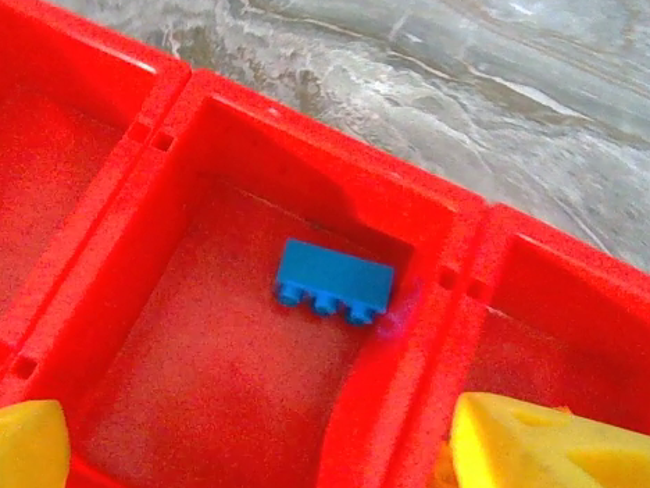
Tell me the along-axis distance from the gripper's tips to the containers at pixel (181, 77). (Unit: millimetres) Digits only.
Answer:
140
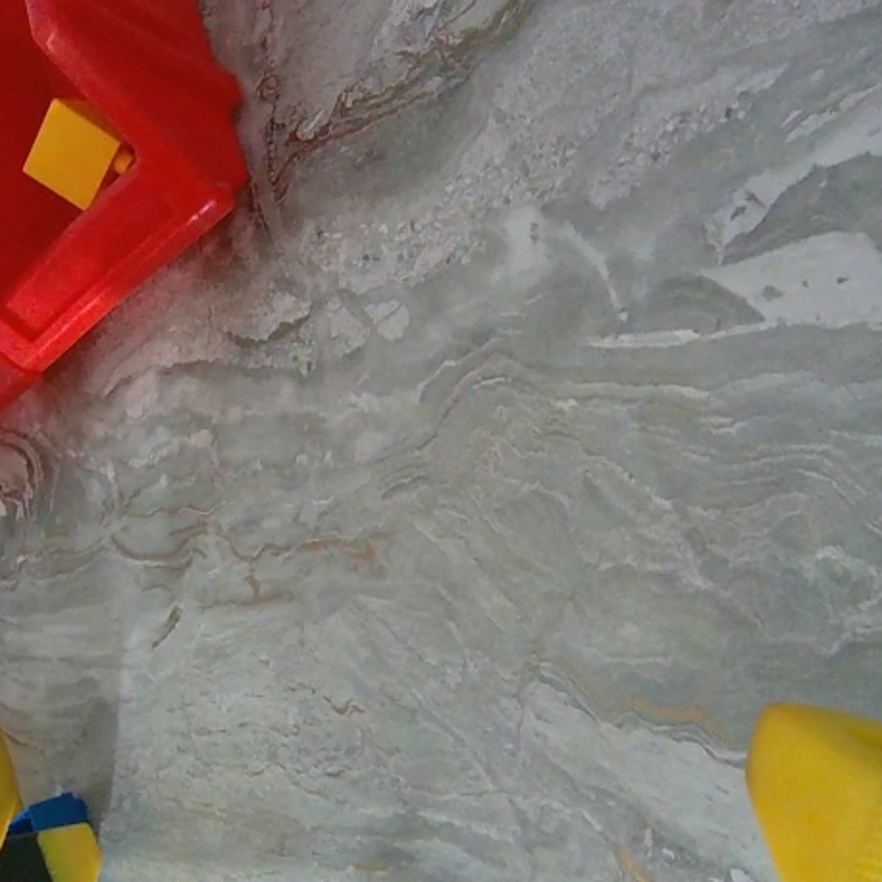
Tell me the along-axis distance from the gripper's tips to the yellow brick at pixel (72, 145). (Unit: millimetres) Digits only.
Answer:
244
